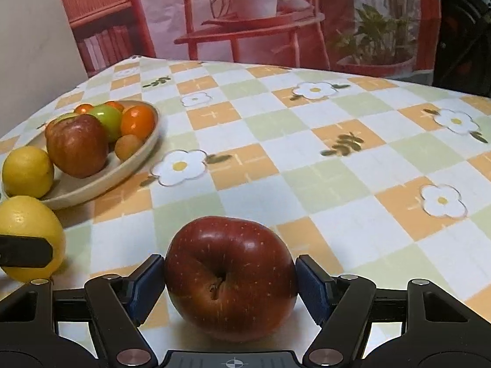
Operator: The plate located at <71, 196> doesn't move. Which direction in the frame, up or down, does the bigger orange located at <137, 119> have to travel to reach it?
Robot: Down
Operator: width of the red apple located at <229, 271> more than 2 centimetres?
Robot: Yes
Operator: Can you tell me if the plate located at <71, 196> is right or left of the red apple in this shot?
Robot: Left
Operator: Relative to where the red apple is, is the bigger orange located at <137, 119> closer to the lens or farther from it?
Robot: Farther
